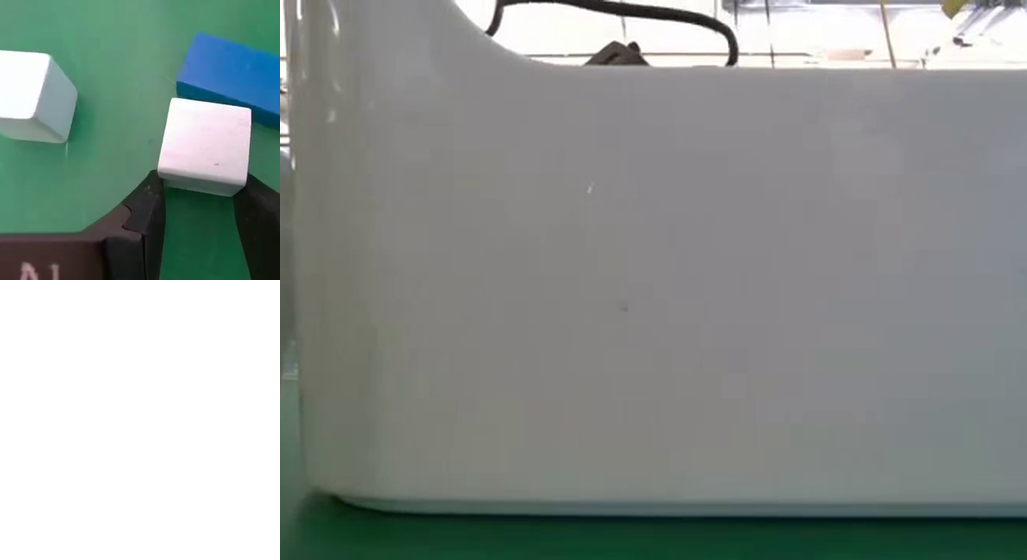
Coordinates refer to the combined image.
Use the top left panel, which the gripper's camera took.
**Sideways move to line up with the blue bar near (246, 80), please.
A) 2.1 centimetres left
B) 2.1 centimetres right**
B

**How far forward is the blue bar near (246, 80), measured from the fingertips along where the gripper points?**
1.9 centimetres

